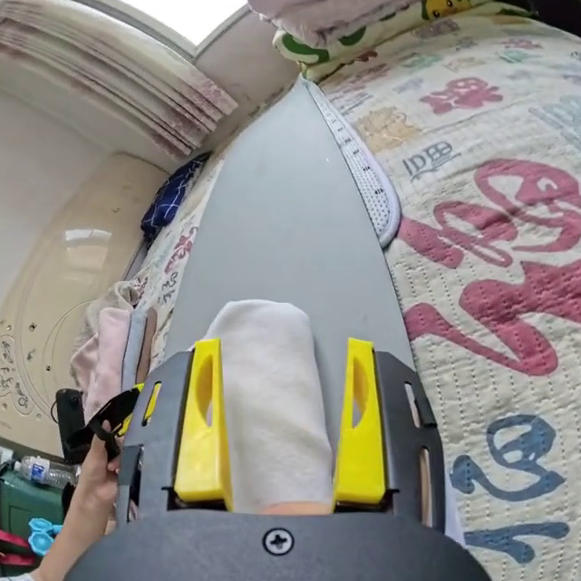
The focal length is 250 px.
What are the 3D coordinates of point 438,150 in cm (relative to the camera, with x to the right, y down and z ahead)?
(27.8, -28.1, 41.8)

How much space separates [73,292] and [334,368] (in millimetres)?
2220

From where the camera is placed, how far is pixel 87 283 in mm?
1726

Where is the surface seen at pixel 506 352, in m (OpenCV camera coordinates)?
(0.237, 0.053, 0.217)

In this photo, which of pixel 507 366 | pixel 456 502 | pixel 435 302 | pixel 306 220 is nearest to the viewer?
pixel 456 502

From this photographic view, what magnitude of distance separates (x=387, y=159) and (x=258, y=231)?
343 millimetres

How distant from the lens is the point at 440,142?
0.42m

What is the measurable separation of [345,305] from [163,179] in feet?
10.01

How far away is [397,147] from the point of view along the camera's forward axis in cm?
49.8

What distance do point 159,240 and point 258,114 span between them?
1.30m

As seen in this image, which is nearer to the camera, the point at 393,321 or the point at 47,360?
the point at 393,321

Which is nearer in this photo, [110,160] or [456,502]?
[456,502]

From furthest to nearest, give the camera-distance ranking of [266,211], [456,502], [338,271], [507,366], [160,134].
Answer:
1. [160,134]
2. [266,211]
3. [338,271]
4. [507,366]
5. [456,502]

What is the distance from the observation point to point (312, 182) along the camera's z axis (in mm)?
605

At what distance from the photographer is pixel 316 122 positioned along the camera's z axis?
2.755ft

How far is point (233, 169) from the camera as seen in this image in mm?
1249

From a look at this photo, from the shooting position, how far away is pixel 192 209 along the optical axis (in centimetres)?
149.7

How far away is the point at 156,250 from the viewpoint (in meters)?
1.69

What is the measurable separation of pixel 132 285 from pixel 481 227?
168.6 cm

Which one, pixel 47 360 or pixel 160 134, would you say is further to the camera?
pixel 160 134

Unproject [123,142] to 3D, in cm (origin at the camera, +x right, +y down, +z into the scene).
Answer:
(-180.6, -176.9, 232.2)

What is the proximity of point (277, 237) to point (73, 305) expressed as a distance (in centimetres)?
196.0

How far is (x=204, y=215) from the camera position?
116.3 centimetres
